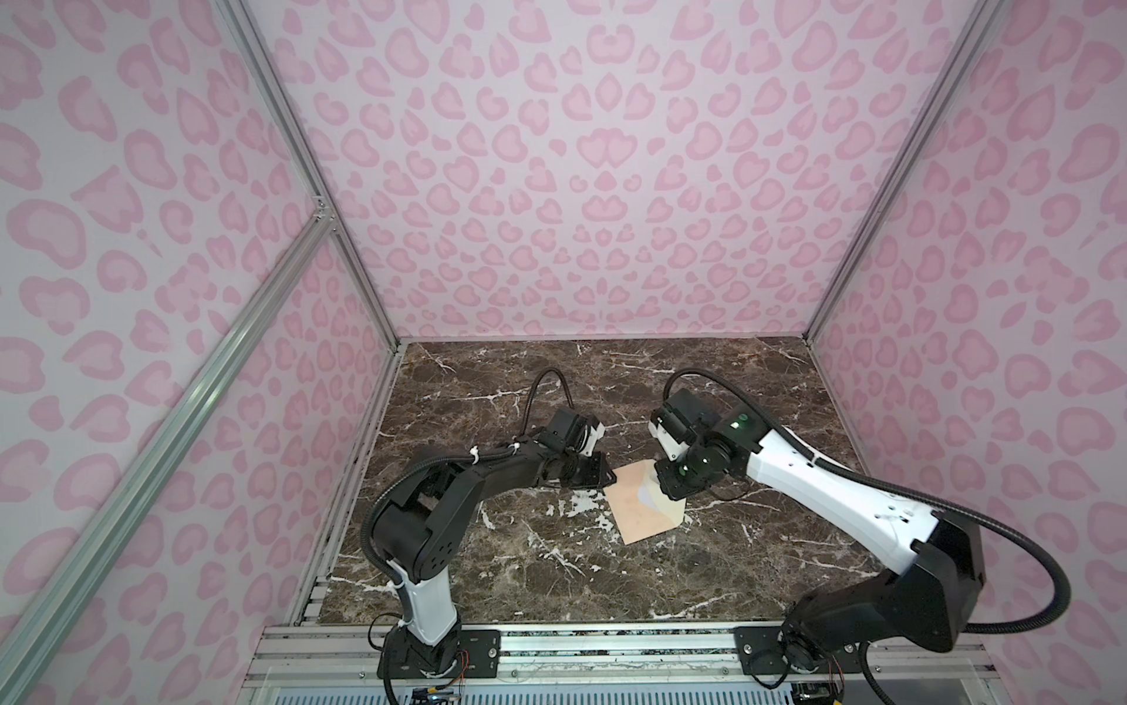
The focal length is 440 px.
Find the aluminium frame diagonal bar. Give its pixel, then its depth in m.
(304, 246), 0.854 m
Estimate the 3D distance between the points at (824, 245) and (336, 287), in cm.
115.7
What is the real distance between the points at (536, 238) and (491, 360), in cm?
34.8
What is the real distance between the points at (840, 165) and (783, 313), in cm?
40.4
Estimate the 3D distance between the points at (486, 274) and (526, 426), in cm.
50.1
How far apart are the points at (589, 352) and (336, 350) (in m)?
0.622
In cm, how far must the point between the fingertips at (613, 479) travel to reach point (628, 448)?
11.4
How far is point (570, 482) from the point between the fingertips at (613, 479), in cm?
13.7
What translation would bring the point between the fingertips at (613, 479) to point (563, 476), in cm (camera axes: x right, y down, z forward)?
-9.9, -3.2, -11.6
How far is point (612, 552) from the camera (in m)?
0.861
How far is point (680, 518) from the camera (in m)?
0.897
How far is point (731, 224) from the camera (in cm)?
101.4
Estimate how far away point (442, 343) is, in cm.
123.2
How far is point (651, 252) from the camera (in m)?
1.073
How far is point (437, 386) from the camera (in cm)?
113.2
